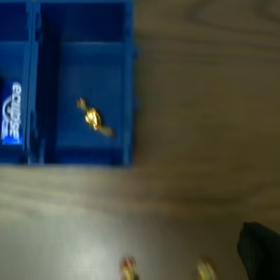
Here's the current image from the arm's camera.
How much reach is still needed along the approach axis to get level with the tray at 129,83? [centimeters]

18.1 cm

